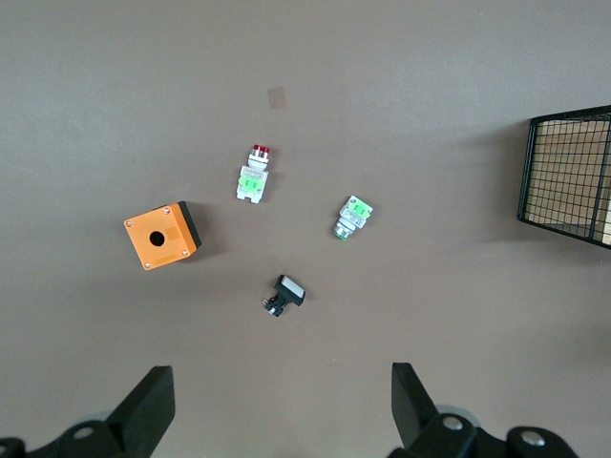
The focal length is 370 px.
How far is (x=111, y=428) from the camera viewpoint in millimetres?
109

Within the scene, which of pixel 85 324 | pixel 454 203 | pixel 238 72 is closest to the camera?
pixel 238 72

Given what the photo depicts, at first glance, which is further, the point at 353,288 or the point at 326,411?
the point at 326,411

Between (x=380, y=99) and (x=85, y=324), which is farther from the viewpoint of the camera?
(x=85, y=324)

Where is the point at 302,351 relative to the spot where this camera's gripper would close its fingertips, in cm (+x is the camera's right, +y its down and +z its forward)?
(0.0, 13.8, 46.1)

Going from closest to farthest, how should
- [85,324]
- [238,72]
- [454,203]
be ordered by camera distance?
1. [238,72]
2. [454,203]
3. [85,324]

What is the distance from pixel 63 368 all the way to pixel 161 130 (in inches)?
17.45

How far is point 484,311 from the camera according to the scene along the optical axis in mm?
612

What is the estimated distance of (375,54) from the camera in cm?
52.6

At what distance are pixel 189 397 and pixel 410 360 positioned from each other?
39.0cm

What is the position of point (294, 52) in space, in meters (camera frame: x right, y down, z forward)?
(-0.020, -0.257, 0.525)

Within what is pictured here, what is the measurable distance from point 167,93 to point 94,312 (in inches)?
14.73

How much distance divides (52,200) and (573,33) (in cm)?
80.9

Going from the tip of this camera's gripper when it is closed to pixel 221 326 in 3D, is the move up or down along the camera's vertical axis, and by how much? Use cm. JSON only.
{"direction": "down", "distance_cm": 9.4}

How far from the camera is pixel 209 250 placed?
23.08 inches

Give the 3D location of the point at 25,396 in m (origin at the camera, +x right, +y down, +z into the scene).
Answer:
(-0.493, 0.284, 0.639)

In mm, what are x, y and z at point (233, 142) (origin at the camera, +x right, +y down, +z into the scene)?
(-112, -135, 551)

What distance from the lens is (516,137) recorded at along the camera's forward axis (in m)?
0.553

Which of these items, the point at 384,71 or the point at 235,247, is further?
the point at 235,247

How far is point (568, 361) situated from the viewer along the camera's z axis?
633 mm

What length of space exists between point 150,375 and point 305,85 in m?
0.482

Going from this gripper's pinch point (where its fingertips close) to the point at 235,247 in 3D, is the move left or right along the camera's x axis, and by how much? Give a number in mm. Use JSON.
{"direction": "left", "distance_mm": 105}

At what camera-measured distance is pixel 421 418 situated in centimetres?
11.4

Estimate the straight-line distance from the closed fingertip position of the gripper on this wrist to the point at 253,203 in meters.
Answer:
0.427

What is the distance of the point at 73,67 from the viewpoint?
526 millimetres

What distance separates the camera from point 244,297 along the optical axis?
0.603 m

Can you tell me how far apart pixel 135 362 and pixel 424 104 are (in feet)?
2.055
